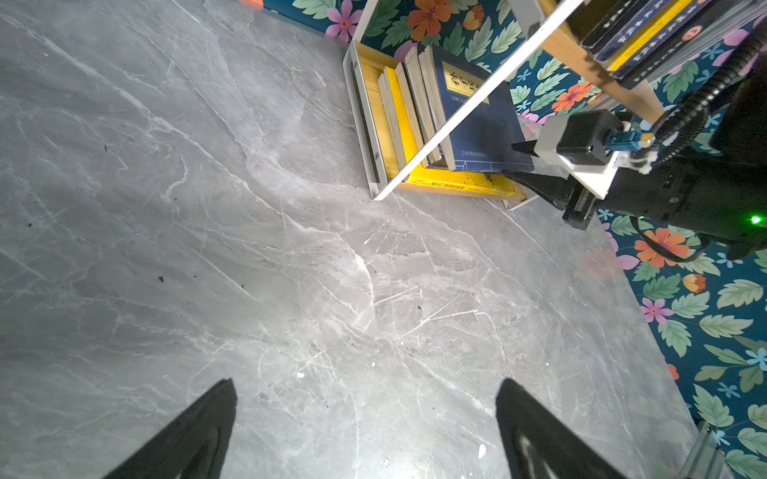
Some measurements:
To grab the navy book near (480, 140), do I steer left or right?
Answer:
I'd say right.
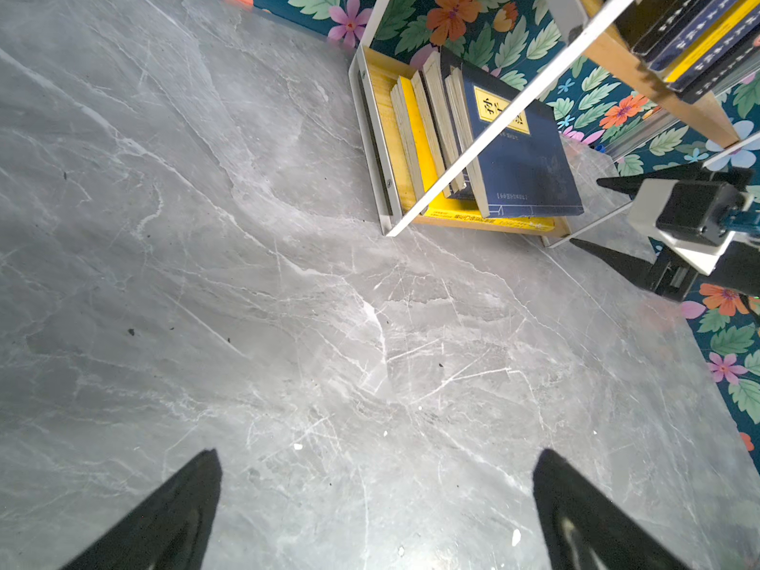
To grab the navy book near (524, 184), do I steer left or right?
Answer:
I'd say right.
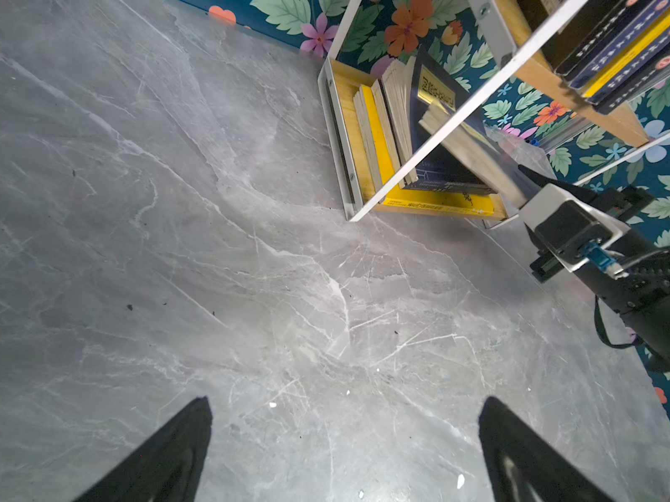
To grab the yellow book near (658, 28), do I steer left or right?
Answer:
I'd say right.
